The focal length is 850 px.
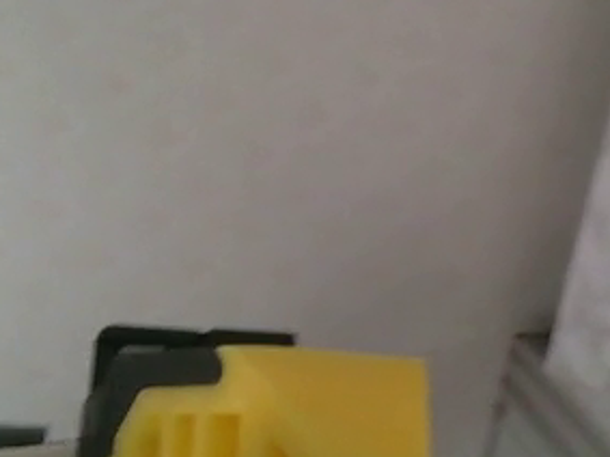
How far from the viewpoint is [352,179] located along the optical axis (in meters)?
0.692

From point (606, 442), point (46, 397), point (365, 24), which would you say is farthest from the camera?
point (46, 397)

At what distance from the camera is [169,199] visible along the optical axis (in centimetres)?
66.8

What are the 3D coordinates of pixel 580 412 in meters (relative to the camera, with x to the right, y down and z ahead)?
(0.220, 0.148, 0.649)

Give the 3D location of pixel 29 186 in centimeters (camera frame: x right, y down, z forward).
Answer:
(-19.4, -3.1, 64.6)

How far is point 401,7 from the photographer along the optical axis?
0.653 metres

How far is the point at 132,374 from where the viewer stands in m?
0.154

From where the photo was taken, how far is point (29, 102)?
627 millimetres

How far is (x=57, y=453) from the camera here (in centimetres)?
18.8

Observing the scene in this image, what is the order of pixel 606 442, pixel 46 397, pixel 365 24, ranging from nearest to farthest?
pixel 606 442 < pixel 365 24 < pixel 46 397

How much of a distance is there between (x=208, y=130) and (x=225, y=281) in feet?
0.407

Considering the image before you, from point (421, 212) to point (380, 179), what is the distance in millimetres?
48

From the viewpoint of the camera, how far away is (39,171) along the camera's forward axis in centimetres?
64.3

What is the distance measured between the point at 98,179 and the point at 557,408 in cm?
40.8

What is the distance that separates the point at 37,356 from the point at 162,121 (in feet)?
0.682

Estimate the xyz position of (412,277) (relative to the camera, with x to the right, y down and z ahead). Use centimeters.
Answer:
(9.5, 4.2, 73.1)

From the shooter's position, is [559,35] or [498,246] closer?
[559,35]

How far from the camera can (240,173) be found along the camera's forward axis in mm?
672

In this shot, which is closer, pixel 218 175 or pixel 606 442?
pixel 606 442

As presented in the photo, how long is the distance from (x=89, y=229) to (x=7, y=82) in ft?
0.390

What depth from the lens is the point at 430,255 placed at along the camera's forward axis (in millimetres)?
728

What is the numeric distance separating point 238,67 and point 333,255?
17.2 centimetres
